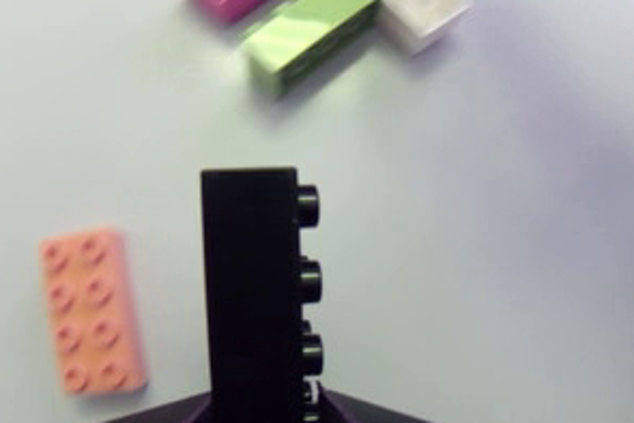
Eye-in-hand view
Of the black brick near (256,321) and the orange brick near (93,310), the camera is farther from the orange brick.
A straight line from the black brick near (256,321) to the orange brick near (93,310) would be 3.5 inches long.
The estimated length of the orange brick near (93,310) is 2.4 inches.
